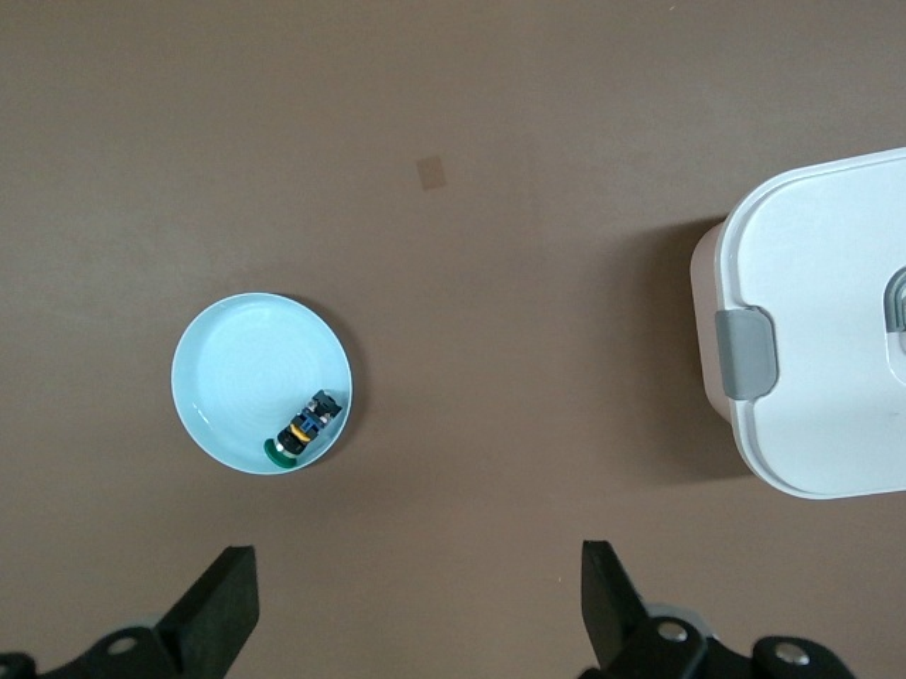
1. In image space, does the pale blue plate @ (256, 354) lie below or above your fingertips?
In the 2D image, the pale blue plate @ (256, 354) is above the fingertips.
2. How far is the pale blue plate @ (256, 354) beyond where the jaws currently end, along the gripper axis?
About 39.6 cm, forward only.
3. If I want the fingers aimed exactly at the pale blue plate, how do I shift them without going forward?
19.4 cm to the left and 1.9 cm up to line up with the pale blue plate.
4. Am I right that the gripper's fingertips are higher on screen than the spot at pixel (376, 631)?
Yes.
